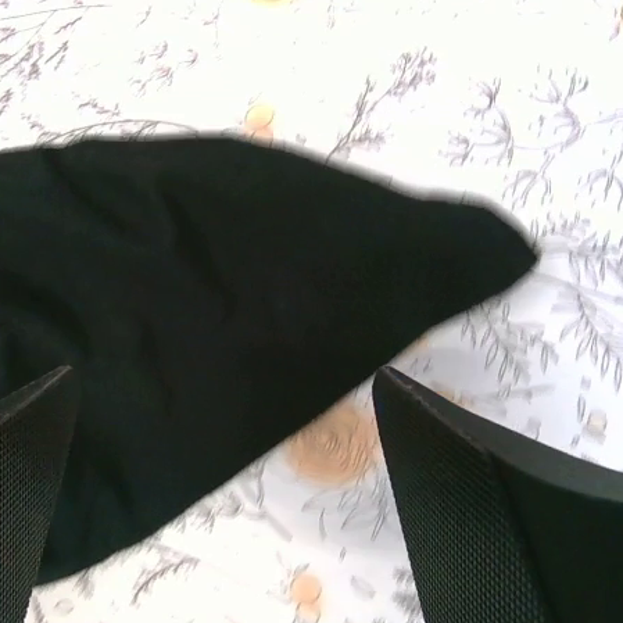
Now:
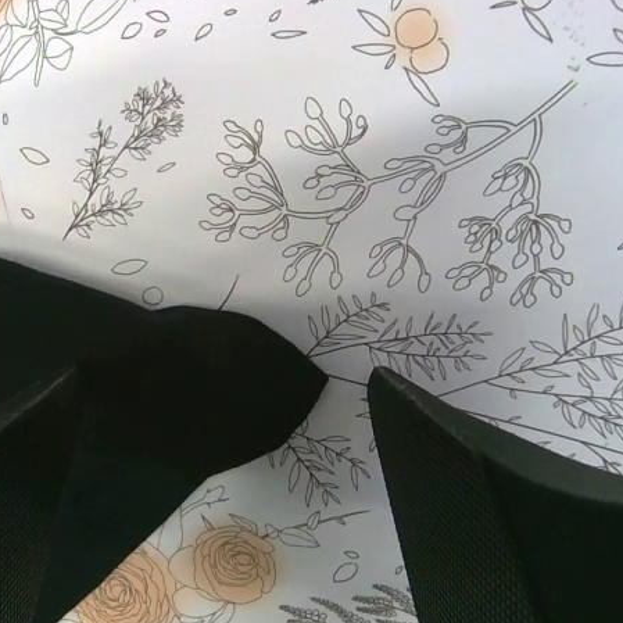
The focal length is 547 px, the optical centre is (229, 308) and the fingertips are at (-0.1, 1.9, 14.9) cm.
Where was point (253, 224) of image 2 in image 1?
[483, 153]
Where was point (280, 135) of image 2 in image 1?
[514, 89]
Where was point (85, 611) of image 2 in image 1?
[293, 453]
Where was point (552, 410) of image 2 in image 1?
out of view
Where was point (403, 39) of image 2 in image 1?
out of view
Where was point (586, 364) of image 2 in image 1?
out of view
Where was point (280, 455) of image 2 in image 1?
[482, 335]
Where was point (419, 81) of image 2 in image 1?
out of view
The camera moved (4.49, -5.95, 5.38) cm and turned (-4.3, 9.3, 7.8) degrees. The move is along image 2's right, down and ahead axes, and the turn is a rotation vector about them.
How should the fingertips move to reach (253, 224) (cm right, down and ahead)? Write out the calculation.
Same point in image 1: (483, 153)
Lens distortion: small
Without the rotation = (483, 153) rotated by (4.3, -9.3, -7.8) degrees = (362, 91)
Disparity in y = 91 - 224 = -133 px
Pixels from centre = 91 - 308 = -217 px
Depth = (focal length × move down - pixels from centre × move ahead) / disparity = (547 × (-5.95) - (-217) × 5.38) / (-133) = (-3254.65 - (-1167.46)) / (-133) = -2087.19 / (-133) = 15.7 cm
Right of the camera = (x - centre x) × depth / focal length = (253 - 229) × 15.7 / 547 = 0.7 cm
Down from the camera = (y - centre y) × depth / focal length = (224 - 308) × 15.7 / 547 = -2.4 cm
From the fingertips = (right, down, depth) - fingertips = (0.7, -2.4, 15.7) - (-0.1, 1.9, 14.9) = (0.8, -4.3, 0.8) cm
Between the fingers? no
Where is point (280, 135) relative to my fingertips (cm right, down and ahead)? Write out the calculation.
Same point in image 1: (514, 89)
Lens distortion: small
Without the rotation = (514, 89) rotated by (4.3, -9.3, -7.8) degrees = (384, 26)
Disparity in y = 26 - 135 = -109 px
Pixels from centre = 26 - 308 = -282 px
Depth = (focal length × move down - pixels from centre × move ahead) / disparity = (547 × (-5.95) - (-282) × 5.38) / (-109) = (-3254.65 - (-1517.16)) / (-109) = -1737.49 / (-109) = 15.9 cm
Right of the camera = (x - centre x) × depth / focal length = (280 - 229) × 15.9 / 547 = 1.5 cm
Down from the camera = (y - centre y) × depth / focal length = (135 - 308) × 15.9 / 547 = -5.0 cm
From the fingertips = (right, down, depth) - fingertips = (1.5, -5.0, 15.9) - (-0.1, 1.9, 14.9) = (1.6, -6.9, 1.0) cm
Between the fingers? no
